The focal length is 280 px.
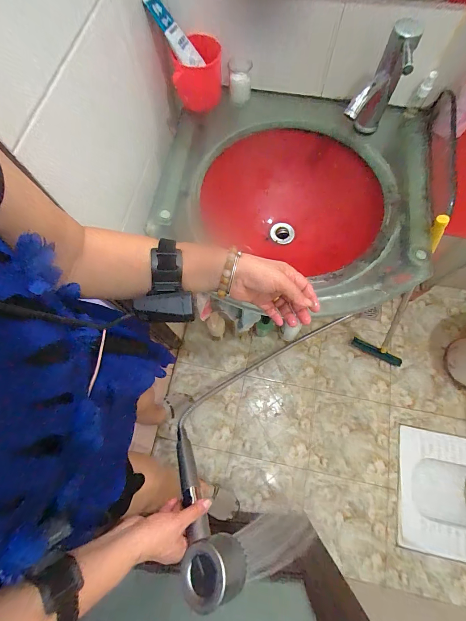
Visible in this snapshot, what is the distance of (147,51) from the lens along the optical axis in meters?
0.564

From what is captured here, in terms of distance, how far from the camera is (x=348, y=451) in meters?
1.115

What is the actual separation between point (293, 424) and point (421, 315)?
29.90 inches

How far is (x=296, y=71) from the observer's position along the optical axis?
0.813 meters

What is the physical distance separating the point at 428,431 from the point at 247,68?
1377 millimetres

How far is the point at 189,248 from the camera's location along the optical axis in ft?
1.139

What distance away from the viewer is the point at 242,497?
107.0 centimetres

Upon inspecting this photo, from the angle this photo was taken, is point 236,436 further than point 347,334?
No

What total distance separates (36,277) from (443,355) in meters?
1.504

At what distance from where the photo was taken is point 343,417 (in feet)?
3.825

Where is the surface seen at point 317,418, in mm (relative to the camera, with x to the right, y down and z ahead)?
(347, 446, 1167)

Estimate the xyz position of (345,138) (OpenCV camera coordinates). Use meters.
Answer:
(0.255, -0.388, 0.640)

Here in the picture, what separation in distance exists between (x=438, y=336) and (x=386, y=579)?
3.103 feet

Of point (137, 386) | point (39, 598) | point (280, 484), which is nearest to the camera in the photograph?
point (39, 598)

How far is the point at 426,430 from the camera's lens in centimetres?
115.1

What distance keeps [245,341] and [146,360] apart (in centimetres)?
74.1

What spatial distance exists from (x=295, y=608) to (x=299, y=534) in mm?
150

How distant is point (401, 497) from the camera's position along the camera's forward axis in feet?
3.527

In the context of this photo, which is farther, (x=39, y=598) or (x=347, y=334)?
(x=347, y=334)

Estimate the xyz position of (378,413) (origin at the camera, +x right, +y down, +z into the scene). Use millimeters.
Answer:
(597, 425, 1165)

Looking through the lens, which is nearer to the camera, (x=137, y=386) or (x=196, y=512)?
(x=196, y=512)

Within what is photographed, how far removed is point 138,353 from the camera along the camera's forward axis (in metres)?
0.543

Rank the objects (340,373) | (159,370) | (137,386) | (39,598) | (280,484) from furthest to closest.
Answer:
(340,373), (280,484), (159,370), (137,386), (39,598)
